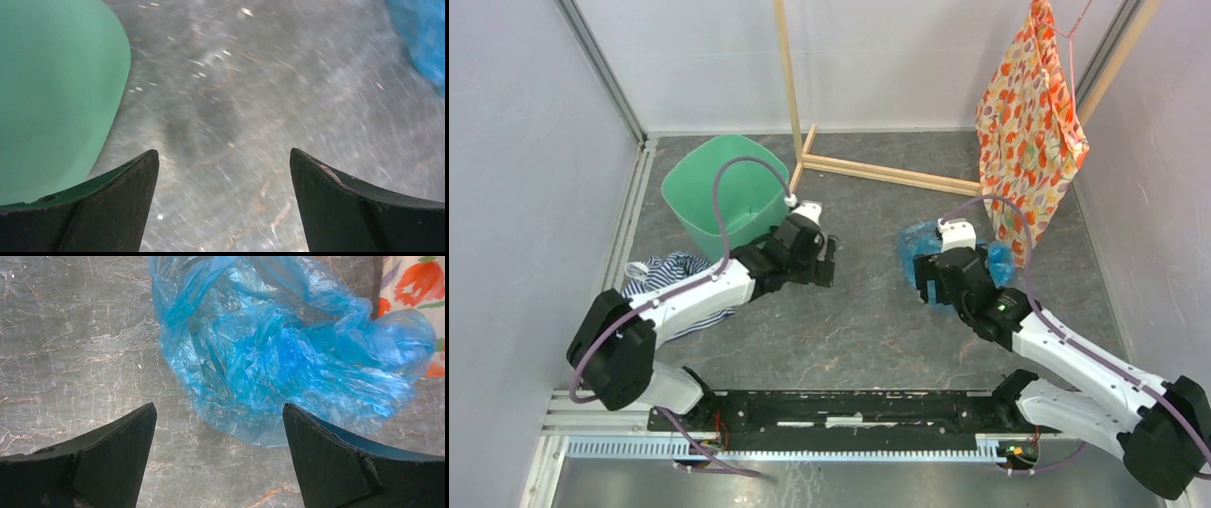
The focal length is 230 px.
Does reaching the bag located at (414, 288) mean moving the hand left or right? Return JSON. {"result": "right"}
How far ahead of the fingertips is the bag located at (414, 288), measured along the gripper's pointing direction, in cm? Return JSON. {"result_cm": 10.0}
